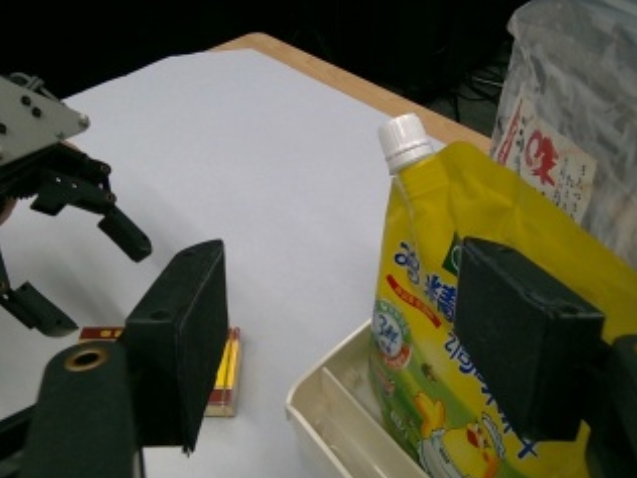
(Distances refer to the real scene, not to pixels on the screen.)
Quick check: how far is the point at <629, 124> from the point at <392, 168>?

8.6 centimeters

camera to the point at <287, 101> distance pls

58.3 centimeters

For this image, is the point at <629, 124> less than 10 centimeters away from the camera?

No

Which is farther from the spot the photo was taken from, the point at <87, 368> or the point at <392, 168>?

The point at <392, 168>

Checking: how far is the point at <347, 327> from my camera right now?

35.2 centimeters

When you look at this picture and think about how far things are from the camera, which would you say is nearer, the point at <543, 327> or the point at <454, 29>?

The point at <543, 327>

